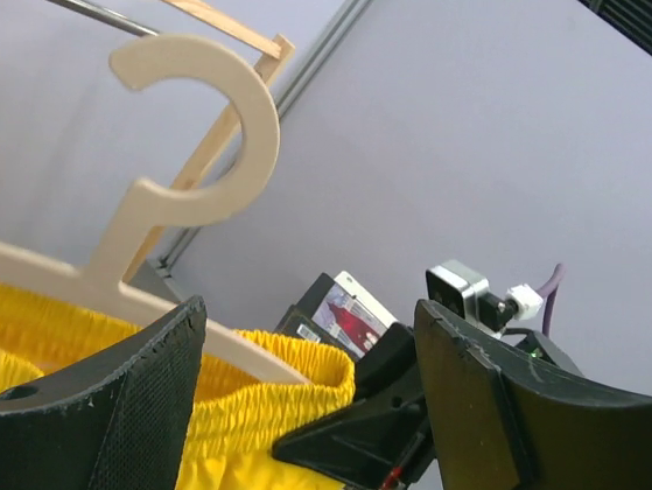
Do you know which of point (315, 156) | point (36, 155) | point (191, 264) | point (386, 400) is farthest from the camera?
point (191, 264)

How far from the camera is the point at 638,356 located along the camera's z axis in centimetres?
77.3

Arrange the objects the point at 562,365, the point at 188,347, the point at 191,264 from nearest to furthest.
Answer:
the point at 188,347 < the point at 562,365 < the point at 191,264

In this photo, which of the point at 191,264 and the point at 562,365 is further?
the point at 191,264

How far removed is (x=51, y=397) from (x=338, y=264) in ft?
2.948

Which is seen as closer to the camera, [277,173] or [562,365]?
[562,365]

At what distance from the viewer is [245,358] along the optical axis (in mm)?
251

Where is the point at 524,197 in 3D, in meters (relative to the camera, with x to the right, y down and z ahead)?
(0.354, -0.084, 0.816)

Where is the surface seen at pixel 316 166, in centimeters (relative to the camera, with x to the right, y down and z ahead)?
(-1.9, -16.5, 95.9)

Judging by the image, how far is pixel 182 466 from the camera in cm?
24.5

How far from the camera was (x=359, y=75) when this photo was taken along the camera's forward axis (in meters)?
0.904

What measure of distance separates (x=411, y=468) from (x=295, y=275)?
2.369 feet

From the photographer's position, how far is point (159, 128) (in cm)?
75.9

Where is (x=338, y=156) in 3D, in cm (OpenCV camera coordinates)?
(2.6, -18.0, 93.9)

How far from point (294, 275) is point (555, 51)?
65.1cm

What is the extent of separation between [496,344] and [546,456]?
38mm

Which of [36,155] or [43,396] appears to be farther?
[36,155]

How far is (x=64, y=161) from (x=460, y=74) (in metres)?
0.678

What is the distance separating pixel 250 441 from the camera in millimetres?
260

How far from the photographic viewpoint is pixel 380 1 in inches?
34.34

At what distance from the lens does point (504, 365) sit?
0.087 m

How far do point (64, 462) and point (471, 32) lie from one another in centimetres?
91.4

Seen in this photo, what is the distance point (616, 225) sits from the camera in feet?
2.510
